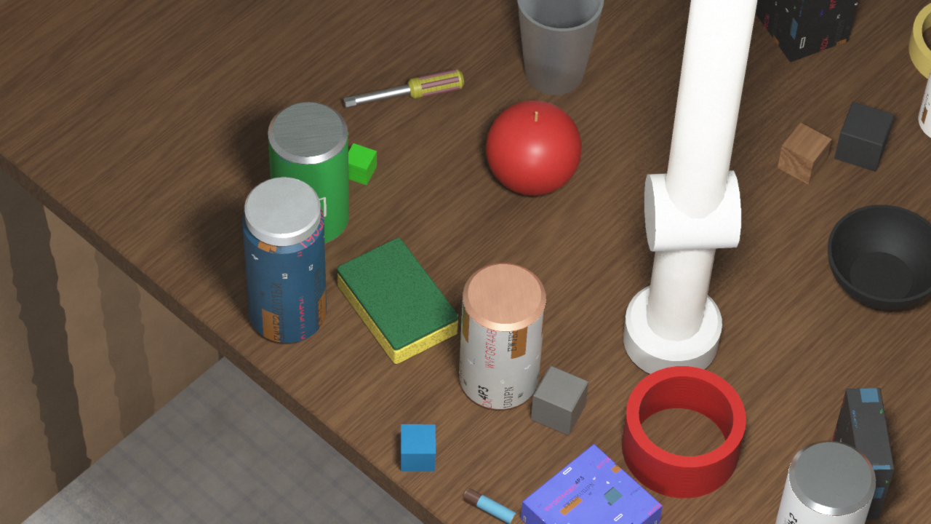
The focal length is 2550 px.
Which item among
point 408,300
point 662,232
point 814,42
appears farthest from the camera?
point 814,42

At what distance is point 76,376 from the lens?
9.378 ft

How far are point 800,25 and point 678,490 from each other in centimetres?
48.1

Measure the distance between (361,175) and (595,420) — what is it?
1.022 feet

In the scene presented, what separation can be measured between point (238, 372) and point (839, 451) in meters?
1.282

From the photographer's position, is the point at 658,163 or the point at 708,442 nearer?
the point at 708,442

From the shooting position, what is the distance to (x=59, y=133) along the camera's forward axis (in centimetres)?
225.5

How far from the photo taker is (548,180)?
2184 mm

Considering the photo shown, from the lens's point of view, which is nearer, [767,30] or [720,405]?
[720,405]

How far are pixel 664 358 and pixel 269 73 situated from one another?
1.542 feet

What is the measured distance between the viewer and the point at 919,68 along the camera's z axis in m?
2.322

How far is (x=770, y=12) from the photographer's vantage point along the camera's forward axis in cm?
232.7

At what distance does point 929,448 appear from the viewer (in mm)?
2088

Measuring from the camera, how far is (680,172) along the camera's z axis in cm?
193.1

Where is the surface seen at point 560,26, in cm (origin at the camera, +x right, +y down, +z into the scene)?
(8.6, -21.2, 230.1)

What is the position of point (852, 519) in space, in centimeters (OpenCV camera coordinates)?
(29.2, 19.4, 192.3)

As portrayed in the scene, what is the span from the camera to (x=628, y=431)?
204.0 cm
